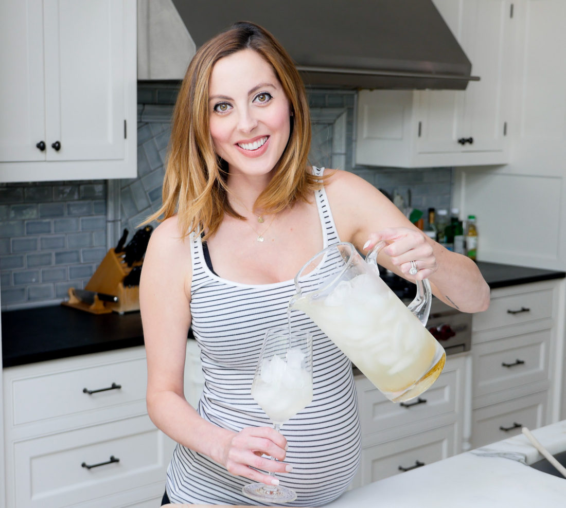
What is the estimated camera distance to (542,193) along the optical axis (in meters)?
3.41

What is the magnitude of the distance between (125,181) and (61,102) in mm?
555

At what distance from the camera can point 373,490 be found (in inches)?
46.9

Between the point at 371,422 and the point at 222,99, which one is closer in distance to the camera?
the point at 222,99

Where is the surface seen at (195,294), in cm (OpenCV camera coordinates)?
(-16, 7, 134)

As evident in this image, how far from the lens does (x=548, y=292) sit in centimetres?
332

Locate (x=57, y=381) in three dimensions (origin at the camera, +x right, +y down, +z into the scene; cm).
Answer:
(-66, 37, 213)

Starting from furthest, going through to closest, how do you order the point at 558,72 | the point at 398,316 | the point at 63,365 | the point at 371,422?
the point at 558,72
the point at 371,422
the point at 63,365
the point at 398,316

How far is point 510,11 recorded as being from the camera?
3.36 meters

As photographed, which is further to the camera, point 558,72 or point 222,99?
point 558,72

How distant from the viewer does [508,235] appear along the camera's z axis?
359 centimetres

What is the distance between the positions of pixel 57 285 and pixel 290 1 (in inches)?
51.9

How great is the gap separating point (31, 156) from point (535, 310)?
7.40ft

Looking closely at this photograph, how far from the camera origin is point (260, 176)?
1460 mm

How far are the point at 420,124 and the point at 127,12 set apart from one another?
138cm

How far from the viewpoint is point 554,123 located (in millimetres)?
3352

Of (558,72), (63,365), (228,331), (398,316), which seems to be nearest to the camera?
(398,316)

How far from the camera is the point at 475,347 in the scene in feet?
10.1

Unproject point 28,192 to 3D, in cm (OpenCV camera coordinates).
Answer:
(-90, -22, 257)

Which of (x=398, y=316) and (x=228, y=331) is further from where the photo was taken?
(x=228, y=331)

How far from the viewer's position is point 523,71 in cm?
346

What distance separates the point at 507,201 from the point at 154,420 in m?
2.70

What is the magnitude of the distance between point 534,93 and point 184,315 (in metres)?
2.65
